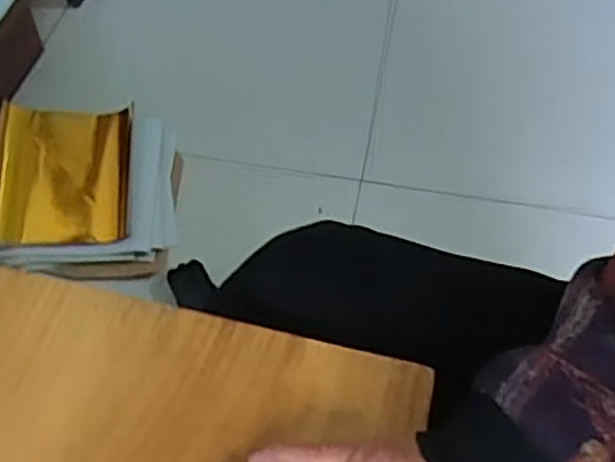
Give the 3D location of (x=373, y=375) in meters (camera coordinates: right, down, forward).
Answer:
(0.036, 0.079, 0.395)

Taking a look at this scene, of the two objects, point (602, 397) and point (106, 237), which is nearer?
point (602, 397)

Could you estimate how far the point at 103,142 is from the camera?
3.435ft

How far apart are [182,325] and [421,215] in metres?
0.708

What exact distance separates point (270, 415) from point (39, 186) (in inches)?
29.95

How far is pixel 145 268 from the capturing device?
96.9 centimetres

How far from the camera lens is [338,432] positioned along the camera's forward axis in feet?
1.232

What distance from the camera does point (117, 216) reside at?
983 mm

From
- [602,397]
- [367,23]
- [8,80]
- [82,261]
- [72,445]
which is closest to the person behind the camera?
[602,397]

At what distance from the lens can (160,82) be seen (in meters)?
1.376

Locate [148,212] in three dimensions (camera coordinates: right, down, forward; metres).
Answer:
(-0.223, -0.027, 1.003)

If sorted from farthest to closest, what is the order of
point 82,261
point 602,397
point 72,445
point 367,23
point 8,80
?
point 367,23 > point 8,80 > point 82,261 > point 72,445 > point 602,397

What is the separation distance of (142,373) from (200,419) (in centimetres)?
4.5

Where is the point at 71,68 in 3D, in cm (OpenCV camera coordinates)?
(-41.3, -28.5, 124.6)

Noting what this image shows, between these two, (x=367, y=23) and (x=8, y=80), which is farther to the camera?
(x=367, y=23)

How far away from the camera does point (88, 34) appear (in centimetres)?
126.3

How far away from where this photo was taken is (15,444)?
384 millimetres

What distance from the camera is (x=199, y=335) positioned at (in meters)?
0.414

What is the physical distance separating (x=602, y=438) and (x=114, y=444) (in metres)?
0.233

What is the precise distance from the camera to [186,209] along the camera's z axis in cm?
102.3

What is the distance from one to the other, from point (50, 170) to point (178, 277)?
0.910 feet

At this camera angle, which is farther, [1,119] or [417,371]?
[1,119]
